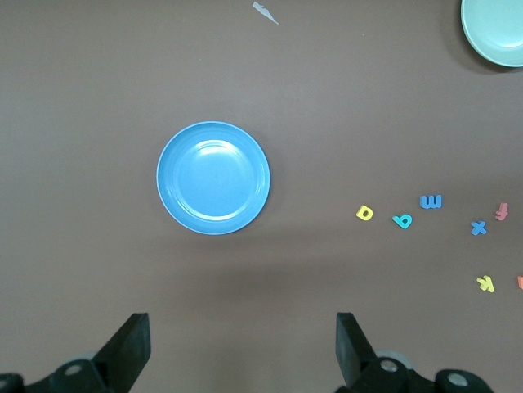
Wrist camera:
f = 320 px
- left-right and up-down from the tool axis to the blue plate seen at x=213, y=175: 8 cm to the left and 7 cm up.
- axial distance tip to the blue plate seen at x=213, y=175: 41 cm.
